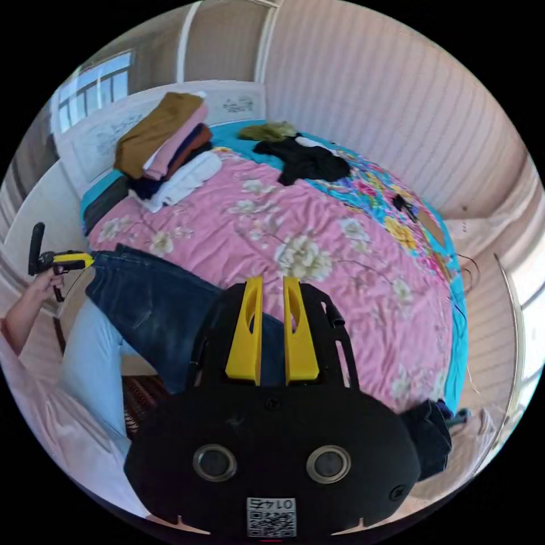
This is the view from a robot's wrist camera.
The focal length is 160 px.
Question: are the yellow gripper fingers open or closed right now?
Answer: open, with a gap between them

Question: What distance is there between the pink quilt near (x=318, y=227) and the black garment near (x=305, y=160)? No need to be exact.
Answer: 46 centimetres

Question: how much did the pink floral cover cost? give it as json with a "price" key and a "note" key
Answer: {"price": null, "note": "can't tell the price from the photo"}

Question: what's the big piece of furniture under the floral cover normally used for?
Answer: sleeping or resting

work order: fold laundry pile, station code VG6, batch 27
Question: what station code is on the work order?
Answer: VG6

